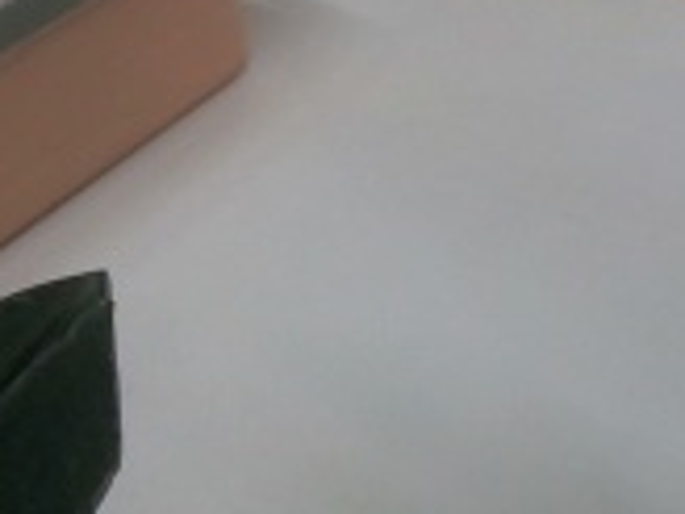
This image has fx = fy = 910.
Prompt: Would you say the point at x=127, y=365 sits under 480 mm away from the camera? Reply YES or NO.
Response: YES.

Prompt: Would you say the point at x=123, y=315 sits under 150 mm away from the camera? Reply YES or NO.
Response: NO.

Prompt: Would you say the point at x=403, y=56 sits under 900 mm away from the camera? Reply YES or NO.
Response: YES.

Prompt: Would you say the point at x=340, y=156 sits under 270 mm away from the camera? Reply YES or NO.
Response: NO.

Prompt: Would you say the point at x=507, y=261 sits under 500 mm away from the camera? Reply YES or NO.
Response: YES.

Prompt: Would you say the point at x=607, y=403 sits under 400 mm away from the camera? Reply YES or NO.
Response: YES.

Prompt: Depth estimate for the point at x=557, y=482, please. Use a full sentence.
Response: In camera coordinates, the point at x=557, y=482 has a depth of 248 mm.

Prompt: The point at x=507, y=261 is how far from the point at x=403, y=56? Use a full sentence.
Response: The straight-line distance between the point at x=403, y=56 and the point at x=507, y=261 is 142 mm.

